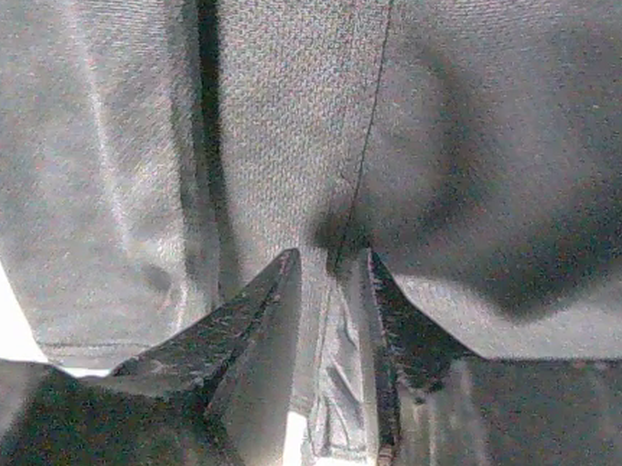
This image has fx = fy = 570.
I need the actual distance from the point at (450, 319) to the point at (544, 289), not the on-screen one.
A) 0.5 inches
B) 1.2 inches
B

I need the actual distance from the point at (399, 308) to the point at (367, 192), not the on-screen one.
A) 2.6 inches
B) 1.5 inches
B

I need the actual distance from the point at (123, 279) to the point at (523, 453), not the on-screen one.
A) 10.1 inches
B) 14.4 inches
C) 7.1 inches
C

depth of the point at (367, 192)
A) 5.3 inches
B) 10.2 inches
A

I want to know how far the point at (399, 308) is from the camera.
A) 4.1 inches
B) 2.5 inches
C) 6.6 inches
A

